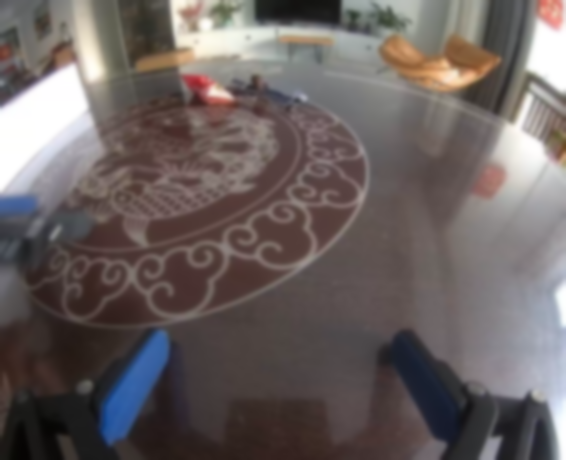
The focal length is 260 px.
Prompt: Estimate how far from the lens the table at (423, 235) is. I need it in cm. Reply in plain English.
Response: From the lens, the table at (423, 235) is about 14.7 cm away.

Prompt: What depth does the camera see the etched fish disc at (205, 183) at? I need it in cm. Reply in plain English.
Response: The camera sees the etched fish disc at (205, 183) at a depth of 17.5 cm.

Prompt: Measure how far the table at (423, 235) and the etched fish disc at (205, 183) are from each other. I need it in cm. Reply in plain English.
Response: From the table at (423, 235) to the etched fish disc at (205, 183) it is 14.7 cm.

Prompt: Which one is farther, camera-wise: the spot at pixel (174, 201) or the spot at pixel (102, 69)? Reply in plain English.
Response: Between the spot at pixel (102, 69) and the spot at pixel (174, 201), the one that lies farther from the camera is the spot at pixel (102, 69).

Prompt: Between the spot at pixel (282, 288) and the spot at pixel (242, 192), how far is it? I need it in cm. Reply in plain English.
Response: The distance of the spot at pixel (242, 192) from the spot at pixel (282, 288) is about 7.3 cm.

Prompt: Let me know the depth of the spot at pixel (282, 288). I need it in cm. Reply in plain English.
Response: The distance between the camera and the spot at pixel (282, 288) comes out to 12.3 cm.

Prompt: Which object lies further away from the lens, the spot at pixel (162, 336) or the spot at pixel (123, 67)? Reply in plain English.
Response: Given the spot at pixel (162, 336) and the spot at pixel (123, 67), the farther one from the lens is the spot at pixel (123, 67).

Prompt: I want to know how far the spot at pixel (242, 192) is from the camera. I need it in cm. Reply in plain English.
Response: The spot at pixel (242, 192) appears at a camera distance of 16.8 cm.

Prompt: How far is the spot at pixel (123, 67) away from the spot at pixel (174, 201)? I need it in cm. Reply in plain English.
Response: The actual distance between the spot at pixel (123, 67) and the spot at pixel (174, 201) is close to 450.3 cm.

